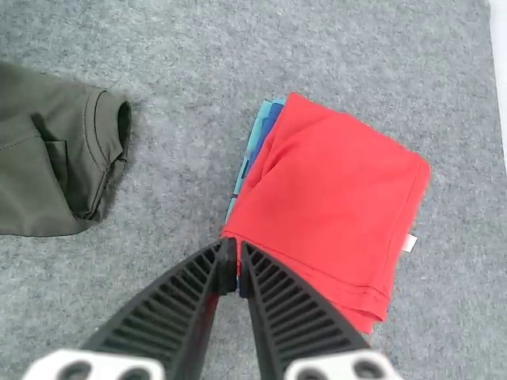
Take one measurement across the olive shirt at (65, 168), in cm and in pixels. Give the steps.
Physical size ~ 13.0 cm
Edge pixels: (65, 80), (65, 235)
Apparent size = 235 - 80 = 155 px
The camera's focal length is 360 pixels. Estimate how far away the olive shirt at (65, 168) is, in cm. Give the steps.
Distance = focal length * physical size / apparent size = 360 * 13.0 / 155 = 30.2 cm
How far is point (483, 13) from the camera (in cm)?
52.1
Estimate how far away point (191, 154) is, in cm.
33.0
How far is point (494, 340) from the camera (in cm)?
41.5
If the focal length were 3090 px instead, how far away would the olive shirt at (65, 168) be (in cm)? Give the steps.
Distance = focal length * physical size / apparent size = 3090 * 13.0 / 155 = 259.2 cm
